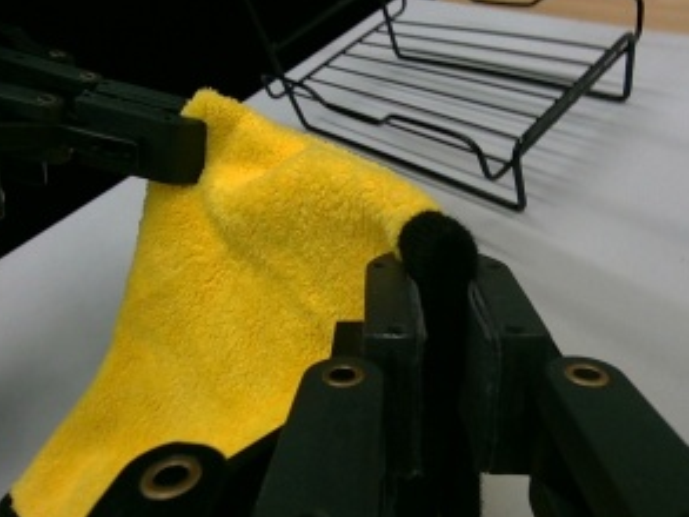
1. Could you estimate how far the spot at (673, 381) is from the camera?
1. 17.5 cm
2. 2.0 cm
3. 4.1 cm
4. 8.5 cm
1
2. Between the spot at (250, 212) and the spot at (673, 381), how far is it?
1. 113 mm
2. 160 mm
2
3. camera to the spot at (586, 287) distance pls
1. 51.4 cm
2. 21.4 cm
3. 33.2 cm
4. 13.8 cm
2
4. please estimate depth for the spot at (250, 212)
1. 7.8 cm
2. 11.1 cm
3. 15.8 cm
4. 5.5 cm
3
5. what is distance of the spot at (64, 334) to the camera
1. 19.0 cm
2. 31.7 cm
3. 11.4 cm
2
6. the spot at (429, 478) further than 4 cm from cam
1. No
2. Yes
2
